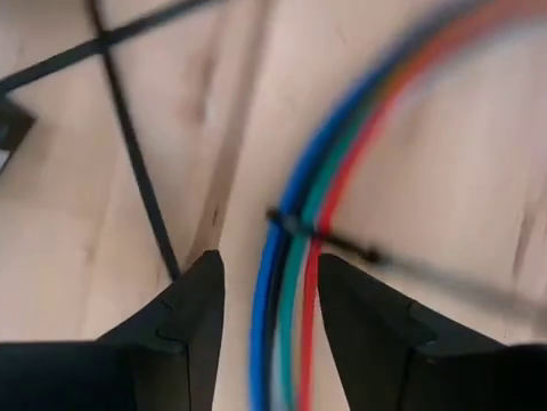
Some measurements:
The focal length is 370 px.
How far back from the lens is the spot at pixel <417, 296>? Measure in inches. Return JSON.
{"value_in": 6.0}
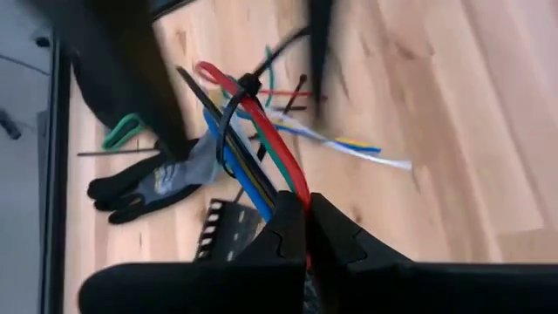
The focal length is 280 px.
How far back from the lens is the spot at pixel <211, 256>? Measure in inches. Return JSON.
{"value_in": 13.5}
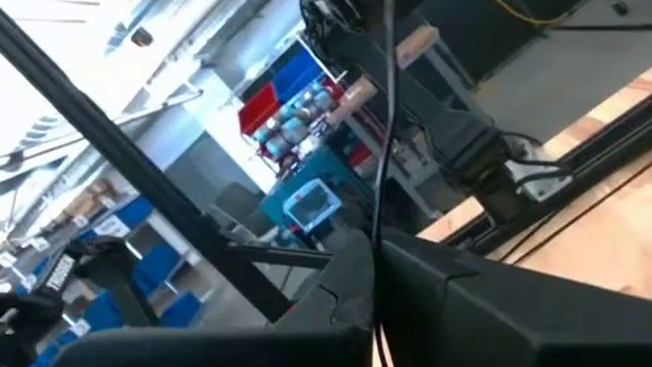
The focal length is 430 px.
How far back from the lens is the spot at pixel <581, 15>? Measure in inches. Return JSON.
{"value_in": 145.3}
